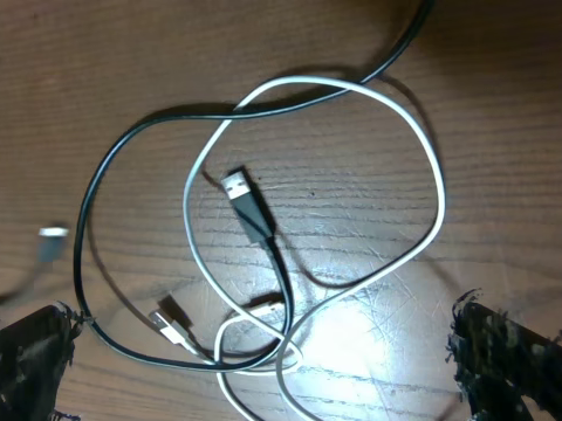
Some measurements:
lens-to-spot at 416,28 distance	168 millimetres
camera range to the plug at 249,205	201 millimetres
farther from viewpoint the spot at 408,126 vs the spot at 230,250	The spot at 230,250
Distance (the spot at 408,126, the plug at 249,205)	86 millimetres
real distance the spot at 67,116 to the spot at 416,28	194 millimetres
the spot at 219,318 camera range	233 millimetres
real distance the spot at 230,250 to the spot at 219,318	47 millimetres
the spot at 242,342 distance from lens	234 millimetres
